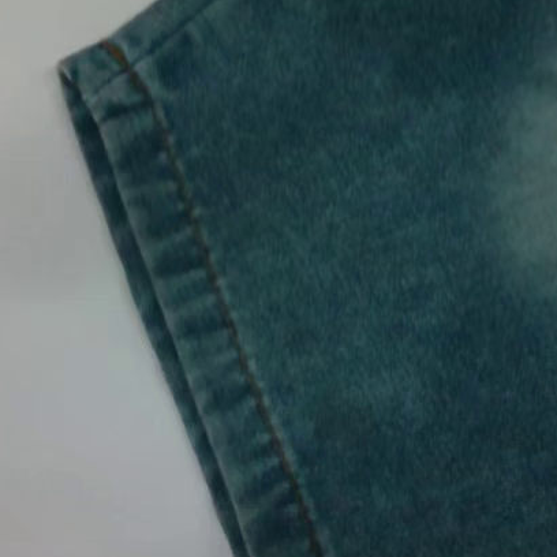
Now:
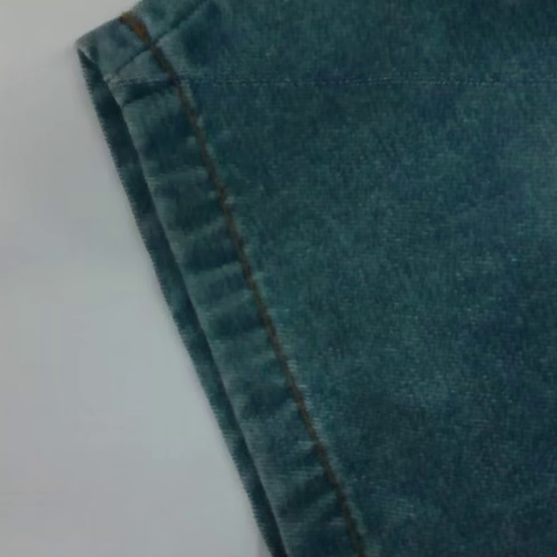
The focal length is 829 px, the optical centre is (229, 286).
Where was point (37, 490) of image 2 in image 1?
[7, 484]
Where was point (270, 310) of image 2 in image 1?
[233, 313]
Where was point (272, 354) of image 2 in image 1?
[233, 353]
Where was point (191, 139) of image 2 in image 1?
[162, 155]
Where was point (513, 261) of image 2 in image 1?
[452, 271]
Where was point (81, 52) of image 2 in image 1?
[62, 73]
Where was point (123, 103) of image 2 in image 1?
[100, 120]
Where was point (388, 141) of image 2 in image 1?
[342, 161]
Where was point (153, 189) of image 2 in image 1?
[126, 199]
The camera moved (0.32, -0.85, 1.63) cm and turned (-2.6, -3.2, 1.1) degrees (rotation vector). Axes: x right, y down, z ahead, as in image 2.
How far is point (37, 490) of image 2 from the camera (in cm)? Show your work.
Same point in image 1: (7, 484)
Lens distortion: small
With the camera's turn undone = (7, 484) rotated by (2.6, 3.2, -1.1) degrees = (61, 446)
Disparity in y = 446 - 490 = -44 px
Pixels from centre = 446 - 286 = 160 px
Depth = (focal length * move down - pixels from centre * move ahead) / disparity = (829 * (-0.85) - 160 * 1.63) / (-44) = (-704.65 - 260.8) / (-44) = -965.45 / (-44) = 21.9 cm
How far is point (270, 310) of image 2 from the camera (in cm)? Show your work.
Same point in image 1: (233, 313)
Lens distortion: small
With the camera's turn undone = (233, 313) rotated by (2.6, 3.2, -1.1) degrees = (280, 275)
Disparity in y = 275 - 310 = -35 px
Pixels from centre = 275 - 286 = -11 px
Depth = (focal length * move down - pixels from centre * move ahead) / disparity = (829 * (-0.85) - (-11) * 1.63) / (-35) = (-704.65 - (-17.93)) / (-35) = -686.72 / (-35) = 19.6 cm
